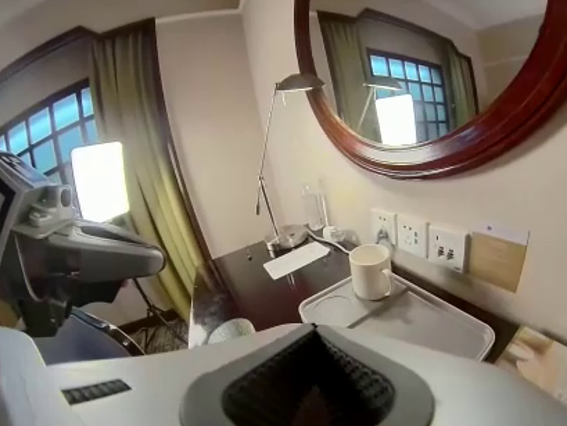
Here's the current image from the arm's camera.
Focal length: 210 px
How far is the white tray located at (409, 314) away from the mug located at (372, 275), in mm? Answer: 105 millimeters
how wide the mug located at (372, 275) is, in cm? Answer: 7.9 centimeters
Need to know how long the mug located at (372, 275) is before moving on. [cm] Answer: 11.7 centimeters
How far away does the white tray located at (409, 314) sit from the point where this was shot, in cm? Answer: 35.5 centimeters
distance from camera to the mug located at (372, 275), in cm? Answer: 38.3 centimeters
